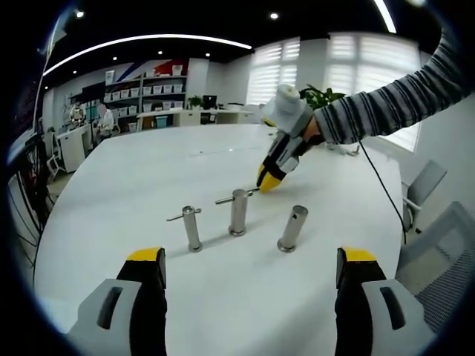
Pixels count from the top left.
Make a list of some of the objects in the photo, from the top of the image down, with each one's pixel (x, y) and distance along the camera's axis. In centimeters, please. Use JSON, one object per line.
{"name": "white storage bin", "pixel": [177, 70], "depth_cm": 368.5}
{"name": "white storage bin", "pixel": [134, 92], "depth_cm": 325.7}
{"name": "black computer monitor", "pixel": [209, 101], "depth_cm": 331.9}
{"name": "white storage bin", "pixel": [147, 107], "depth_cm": 371.0}
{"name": "white storage bin", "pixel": [122, 112], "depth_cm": 330.9}
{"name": "metal cylinder post", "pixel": [188, 212], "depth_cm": 15.1}
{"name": "metal cylinder post", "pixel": [297, 216], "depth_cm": 16.9}
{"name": "metal cylinder post", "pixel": [237, 228], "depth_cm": 20.8}

